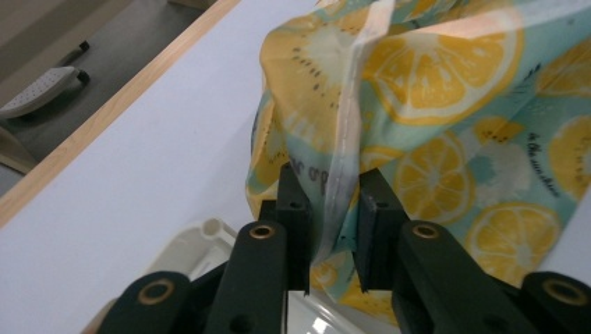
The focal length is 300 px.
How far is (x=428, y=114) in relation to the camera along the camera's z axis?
90mm

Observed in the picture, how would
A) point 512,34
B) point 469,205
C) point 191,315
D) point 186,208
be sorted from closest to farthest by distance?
point 191,315
point 512,34
point 469,205
point 186,208

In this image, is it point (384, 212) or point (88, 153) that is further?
point (88, 153)

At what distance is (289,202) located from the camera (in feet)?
0.267

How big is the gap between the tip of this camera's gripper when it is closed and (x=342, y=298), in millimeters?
68

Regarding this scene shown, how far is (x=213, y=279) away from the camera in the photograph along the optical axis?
2.70 inches

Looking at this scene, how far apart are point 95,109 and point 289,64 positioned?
1.677m

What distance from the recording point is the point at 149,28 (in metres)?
1.698

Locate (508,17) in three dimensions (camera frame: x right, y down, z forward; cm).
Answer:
(6.3, -4.4, 8.8)

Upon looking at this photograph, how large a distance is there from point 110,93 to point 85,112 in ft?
0.478

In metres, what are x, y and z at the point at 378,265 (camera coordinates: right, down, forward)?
(0.022, 0.026, 0.081)

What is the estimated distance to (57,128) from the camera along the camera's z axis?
1448 millimetres

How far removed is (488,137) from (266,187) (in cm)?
12.1

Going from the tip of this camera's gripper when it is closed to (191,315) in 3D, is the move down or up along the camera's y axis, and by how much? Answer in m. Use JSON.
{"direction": "down", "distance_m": 0.022}

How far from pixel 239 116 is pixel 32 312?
243mm

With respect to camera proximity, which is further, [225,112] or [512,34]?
[225,112]

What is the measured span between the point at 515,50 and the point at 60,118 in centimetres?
186.7

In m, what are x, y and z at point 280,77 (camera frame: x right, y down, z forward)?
(-0.005, -0.028, 0.094)

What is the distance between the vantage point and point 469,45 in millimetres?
88

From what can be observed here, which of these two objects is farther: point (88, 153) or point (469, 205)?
point (88, 153)

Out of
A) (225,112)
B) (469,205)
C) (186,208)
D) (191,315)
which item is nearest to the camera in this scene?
(191,315)

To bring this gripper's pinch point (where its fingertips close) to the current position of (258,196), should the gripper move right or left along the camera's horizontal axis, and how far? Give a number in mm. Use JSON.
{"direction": "left", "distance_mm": 25}

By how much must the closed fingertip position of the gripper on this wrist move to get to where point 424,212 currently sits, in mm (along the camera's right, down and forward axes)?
(56, 16, 41)

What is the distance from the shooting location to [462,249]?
64 mm

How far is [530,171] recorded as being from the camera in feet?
0.497

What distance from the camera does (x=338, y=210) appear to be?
0.089 meters
